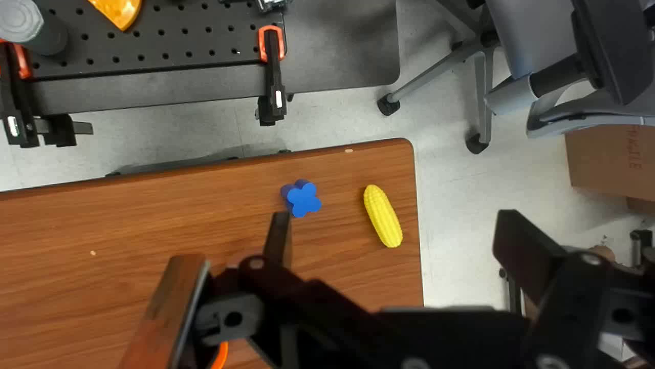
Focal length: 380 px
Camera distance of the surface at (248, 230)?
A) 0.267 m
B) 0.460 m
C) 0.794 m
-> B
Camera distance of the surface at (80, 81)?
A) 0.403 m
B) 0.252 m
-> A
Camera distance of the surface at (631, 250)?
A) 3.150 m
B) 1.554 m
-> B
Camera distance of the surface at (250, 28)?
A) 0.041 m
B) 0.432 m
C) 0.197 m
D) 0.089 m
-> B
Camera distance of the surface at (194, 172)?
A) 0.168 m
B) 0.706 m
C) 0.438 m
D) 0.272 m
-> C
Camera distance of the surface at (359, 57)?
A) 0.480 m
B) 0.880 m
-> A
